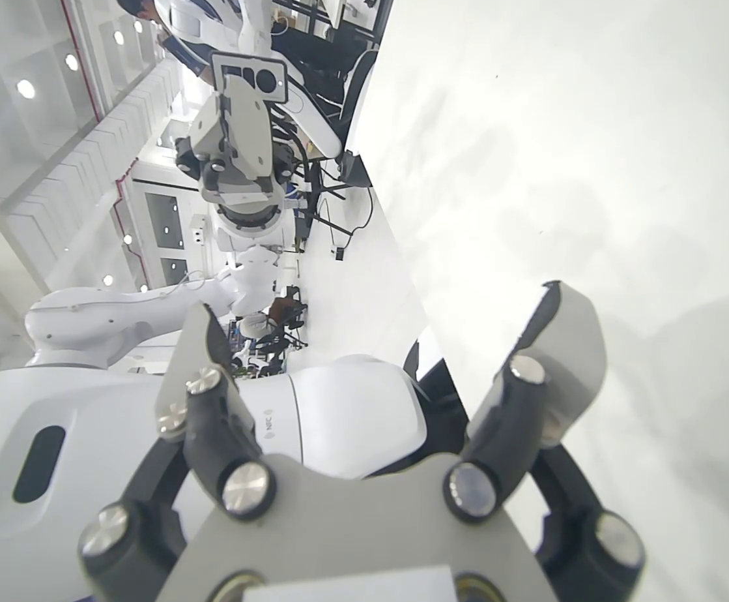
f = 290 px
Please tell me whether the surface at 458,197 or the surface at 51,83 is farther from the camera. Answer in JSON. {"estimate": "surface at 51,83"}
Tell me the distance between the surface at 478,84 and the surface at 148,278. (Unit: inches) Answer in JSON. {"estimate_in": 222.8}
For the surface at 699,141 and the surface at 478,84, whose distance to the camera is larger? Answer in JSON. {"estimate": "surface at 478,84"}
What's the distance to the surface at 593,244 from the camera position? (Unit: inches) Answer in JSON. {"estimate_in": 5.9}
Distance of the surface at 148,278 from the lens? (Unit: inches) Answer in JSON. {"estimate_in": 186.5}
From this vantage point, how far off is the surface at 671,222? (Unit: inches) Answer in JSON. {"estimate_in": 4.7}
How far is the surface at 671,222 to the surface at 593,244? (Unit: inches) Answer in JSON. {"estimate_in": 1.3}
